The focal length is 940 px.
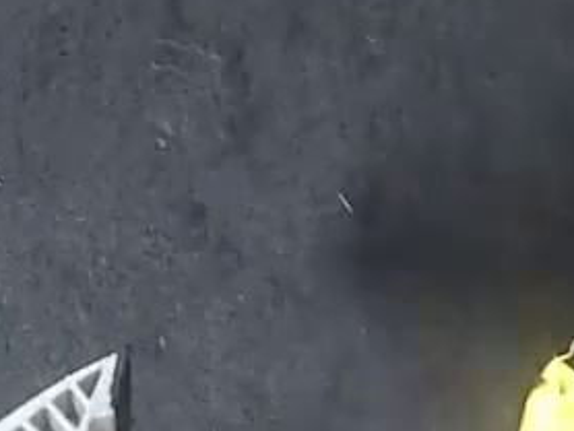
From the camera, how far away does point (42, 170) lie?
0.166m

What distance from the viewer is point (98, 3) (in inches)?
6.18

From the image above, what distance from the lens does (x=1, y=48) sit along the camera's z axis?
0.165m

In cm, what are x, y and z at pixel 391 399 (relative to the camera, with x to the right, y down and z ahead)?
(1.7, 3.0, 15.2)

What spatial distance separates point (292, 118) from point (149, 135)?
1.01 inches

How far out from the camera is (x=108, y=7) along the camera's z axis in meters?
0.156

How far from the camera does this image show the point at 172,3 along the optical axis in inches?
6.01

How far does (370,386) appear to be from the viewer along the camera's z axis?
153 mm

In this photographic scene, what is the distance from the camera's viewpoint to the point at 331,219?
0.150 metres

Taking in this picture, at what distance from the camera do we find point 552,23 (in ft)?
0.442

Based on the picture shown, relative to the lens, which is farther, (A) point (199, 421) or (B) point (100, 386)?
(A) point (199, 421)

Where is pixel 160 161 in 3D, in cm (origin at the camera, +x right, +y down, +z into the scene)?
(-2.2, -0.9, 15.8)

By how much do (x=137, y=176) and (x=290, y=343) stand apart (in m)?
0.039

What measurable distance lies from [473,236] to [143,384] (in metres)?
0.065

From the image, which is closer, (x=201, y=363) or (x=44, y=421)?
(x=44, y=421)

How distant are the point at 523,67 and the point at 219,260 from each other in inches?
2.25

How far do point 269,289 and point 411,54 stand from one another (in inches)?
1.75

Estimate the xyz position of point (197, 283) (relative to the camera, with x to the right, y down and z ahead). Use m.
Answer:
(-0.015, 0.012, 0.160)

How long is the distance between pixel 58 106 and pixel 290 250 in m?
0.048

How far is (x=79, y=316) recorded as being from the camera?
169 millimetres
